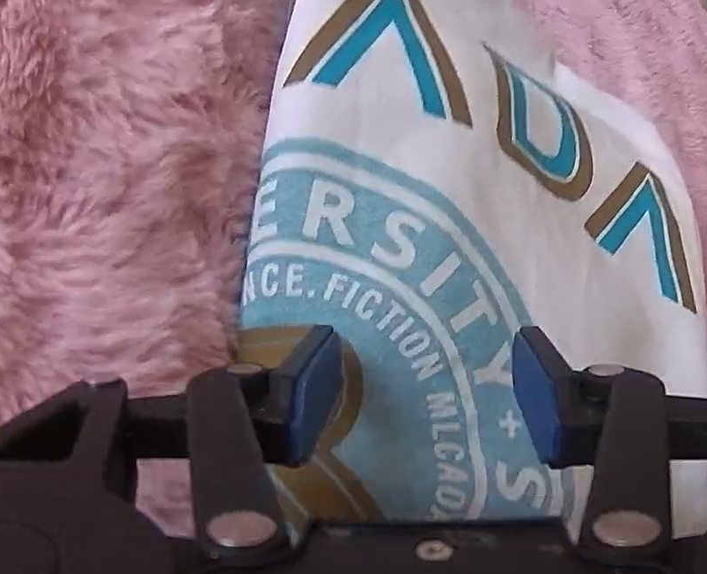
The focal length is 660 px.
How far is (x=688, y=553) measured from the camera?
0.057m

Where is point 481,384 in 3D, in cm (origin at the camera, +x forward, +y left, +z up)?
(18.4, -3.6, -2.8)

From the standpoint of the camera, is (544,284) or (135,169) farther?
(544,284)

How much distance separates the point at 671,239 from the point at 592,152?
0.059 m

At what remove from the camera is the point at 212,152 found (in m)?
0.195

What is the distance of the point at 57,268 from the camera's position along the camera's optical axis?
16.0cm

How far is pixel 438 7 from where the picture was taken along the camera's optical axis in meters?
0.261

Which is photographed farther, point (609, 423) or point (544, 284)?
point (544, 284)

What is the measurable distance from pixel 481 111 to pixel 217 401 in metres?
0.173

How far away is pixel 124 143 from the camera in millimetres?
181

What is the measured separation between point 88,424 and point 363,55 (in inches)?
6.77

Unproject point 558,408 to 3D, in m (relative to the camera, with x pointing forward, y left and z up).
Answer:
(0.099, -0.032, -0.020)

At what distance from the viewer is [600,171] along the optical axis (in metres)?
0.286

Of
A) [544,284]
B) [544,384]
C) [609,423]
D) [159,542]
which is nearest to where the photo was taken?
[159,542]

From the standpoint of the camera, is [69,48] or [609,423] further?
[69,48]

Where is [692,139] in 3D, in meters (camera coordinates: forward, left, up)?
(0.437, -0.253, 0.105)

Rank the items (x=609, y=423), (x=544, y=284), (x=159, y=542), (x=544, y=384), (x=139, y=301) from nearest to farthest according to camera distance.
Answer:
(x=159, y=542) → (x=609, y=423) → (x=544, y=384) → (x=139, y=301) → (x=544, y=284)

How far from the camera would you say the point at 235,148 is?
0.200 m

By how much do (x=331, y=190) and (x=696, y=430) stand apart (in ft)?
0.435

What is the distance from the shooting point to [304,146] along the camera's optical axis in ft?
0.656

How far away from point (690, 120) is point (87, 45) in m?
0.449

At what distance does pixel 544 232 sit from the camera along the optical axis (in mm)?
236

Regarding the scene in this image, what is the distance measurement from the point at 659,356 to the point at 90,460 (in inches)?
9.37
